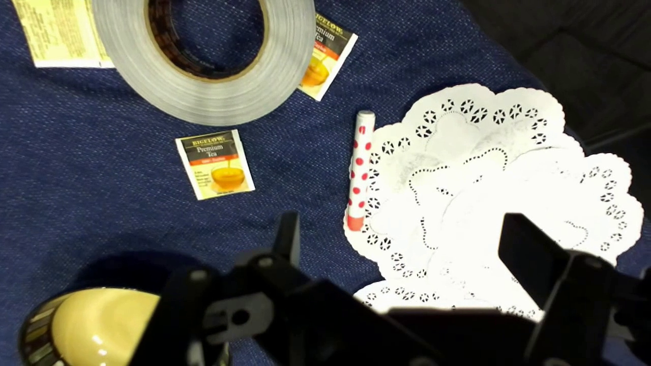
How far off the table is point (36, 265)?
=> It's 0 mm up.
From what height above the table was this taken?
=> The camera is at 321 mm.
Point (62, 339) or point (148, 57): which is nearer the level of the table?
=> It's point (62, 339).
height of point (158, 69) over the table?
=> Its height is 51 mm.
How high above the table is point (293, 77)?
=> It's 53 mm up.
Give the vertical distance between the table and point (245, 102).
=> Its height is 51 mm.
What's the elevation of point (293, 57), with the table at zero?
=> Its height is 54 mm.
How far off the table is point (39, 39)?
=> It's 0 mm up.
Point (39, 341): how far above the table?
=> It's 45 mm up.
